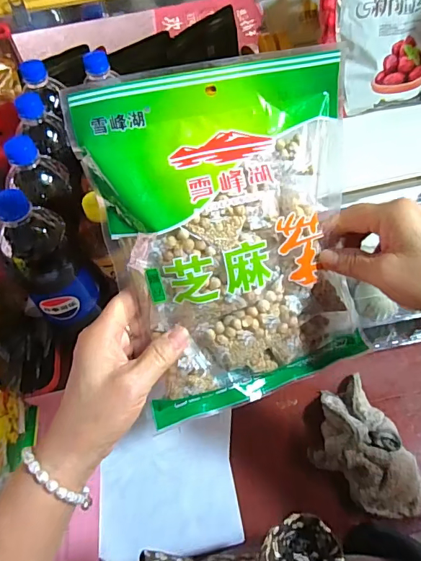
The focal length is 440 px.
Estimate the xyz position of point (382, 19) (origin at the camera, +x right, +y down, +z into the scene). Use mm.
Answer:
(217, -330, 509)

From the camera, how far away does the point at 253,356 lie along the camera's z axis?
0.328 m

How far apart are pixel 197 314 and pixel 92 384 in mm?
81

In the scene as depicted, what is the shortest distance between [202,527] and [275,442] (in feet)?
0.356

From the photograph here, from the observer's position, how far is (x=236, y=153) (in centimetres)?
28.3

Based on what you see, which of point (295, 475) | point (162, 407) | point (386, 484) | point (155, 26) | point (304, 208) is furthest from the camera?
point (155, 26)

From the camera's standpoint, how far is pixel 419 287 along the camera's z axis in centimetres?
26.4

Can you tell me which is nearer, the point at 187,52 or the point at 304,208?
the point at 304,208

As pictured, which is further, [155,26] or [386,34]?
[155,26]

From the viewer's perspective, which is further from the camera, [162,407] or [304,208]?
[162,407]

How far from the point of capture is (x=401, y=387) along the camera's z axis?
19.95 inches

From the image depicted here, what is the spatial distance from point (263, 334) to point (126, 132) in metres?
0.168

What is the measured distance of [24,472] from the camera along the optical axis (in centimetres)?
27.9

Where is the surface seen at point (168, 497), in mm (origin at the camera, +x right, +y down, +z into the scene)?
(-42, 216, 474)

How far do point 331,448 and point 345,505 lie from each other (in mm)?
57

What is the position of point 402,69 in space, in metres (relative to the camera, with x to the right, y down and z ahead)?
(0.259, -0.285, 0.550)

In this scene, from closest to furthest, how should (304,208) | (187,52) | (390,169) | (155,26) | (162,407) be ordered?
1. (304,208)
2. (162,407)
3. (390,169)
4. (187,52)
5. (155,26)

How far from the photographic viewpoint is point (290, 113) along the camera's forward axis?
29.2cm

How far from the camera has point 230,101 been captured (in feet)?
0.903

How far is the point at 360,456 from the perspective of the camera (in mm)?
441

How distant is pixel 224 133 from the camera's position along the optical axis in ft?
0.924

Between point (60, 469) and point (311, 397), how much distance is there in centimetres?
31.1

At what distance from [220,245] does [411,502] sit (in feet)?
1.088
